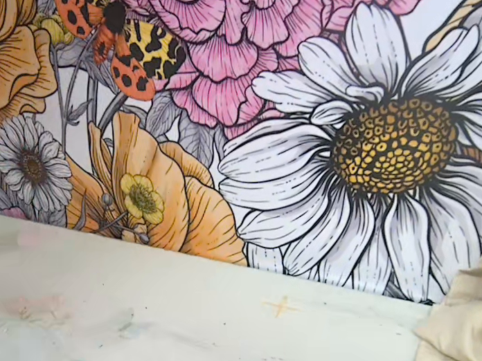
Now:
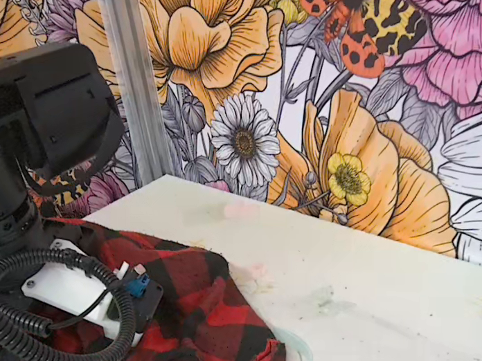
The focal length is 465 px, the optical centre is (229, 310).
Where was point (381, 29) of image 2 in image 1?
[145, 54]
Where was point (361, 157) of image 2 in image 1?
[150, 177]
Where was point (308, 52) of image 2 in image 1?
[81, 73]
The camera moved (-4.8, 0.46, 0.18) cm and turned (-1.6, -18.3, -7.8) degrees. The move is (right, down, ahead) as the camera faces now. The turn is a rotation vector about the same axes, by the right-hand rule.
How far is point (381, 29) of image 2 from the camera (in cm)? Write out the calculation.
In image 1: (145, 54)
Lens distortion: small, but non-square pixels can throw off triangulation
Estimated depth ≈ 45.1 cm
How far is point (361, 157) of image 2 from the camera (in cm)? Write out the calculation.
In image 1: (150, 177)
Lens distortion: small, but non-square pixels can throw off triangulation
Estimated depth ≈ 53.2 cm
